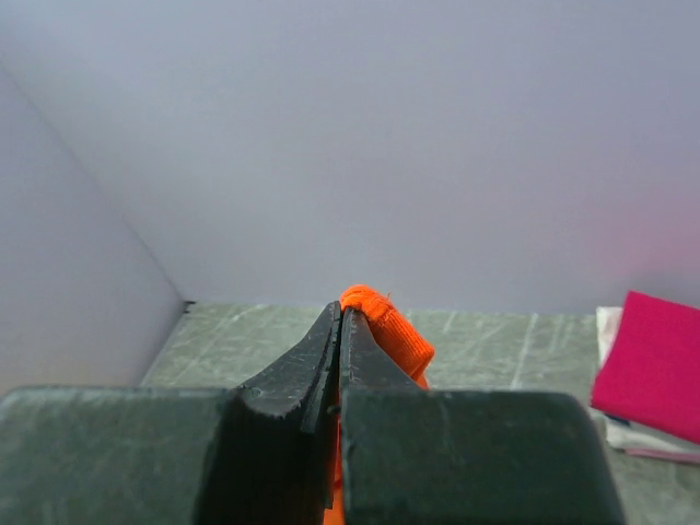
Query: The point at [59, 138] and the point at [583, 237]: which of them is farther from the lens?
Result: The point at [59, 138].
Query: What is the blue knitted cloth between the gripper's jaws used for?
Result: The cloth is orange, not blue; its use isn't clear.
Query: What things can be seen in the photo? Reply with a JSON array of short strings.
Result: ["dark gripper jaws", "orange ribbed fabric", "stack of folded cloths", "greenish-grey surface", "pale walls"]
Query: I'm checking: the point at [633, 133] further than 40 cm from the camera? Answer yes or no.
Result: Yes.
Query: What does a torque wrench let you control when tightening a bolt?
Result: It lets you control how much turning force is applied to the bolt.
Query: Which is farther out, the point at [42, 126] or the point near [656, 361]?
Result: The point at [42, 126].
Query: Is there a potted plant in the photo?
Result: No, there is no potted plant in view.
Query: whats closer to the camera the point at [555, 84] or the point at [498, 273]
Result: The point at [555, 84].
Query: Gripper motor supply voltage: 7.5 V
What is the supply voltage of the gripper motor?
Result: The gripper motor's supply voltage is 7.5 V.
